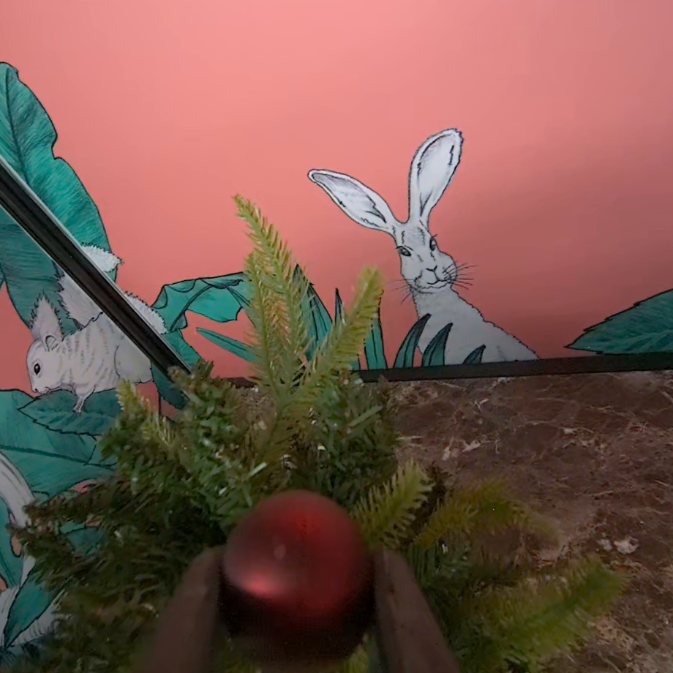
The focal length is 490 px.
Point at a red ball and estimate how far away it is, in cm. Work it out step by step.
Pixel: (298, 563)
Edges: (223, 585), (372, 585)
Apparent size = 372 - 223 = 149 px
Physical size ≈ 2.4 cm
Distance = focal length * physical size / apparent size = 490 * 2.4 / 149 = 7.9 cm
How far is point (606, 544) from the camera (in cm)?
41.4
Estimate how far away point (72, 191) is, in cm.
69.6
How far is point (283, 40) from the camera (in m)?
0.447
